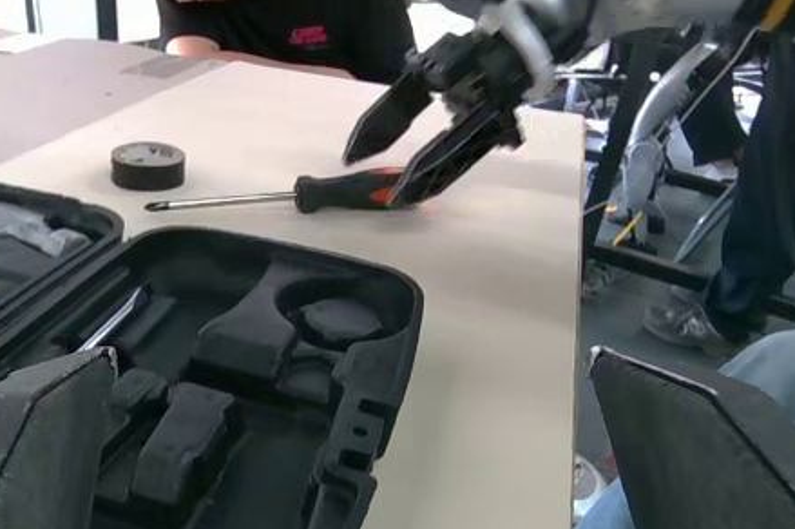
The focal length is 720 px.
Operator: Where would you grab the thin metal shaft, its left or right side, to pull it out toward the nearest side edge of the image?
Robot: Left
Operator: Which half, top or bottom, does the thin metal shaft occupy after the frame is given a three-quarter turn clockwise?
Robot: Bottom
